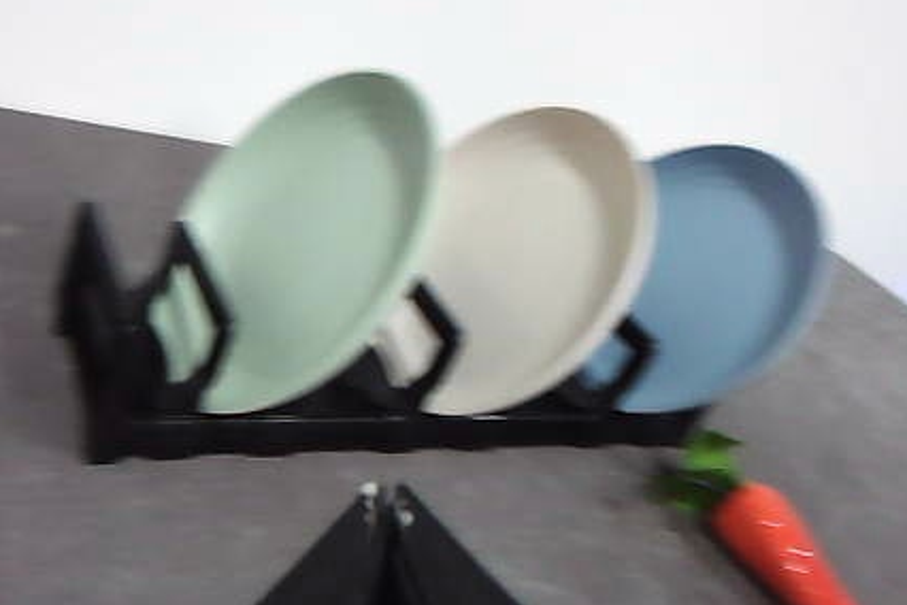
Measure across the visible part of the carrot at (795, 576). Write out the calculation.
Real size ≈ 3.6 cm
Edges: (777, 595), (823, 551)
Apparent size = sqrt((823 - 777)^2 + (595 - 551)^2) = 64 px
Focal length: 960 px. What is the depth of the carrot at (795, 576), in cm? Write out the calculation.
Depth = focal length * real size / apparent size = 960 * 3.6 / 64 = 54.0 cm
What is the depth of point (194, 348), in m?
0.536
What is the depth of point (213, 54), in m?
0.797
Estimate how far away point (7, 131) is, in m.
0.729
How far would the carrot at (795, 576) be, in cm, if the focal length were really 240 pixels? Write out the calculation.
Depth = focal length * real size / apparent size = 240 * 3.6 / 64 = 13.5 cm
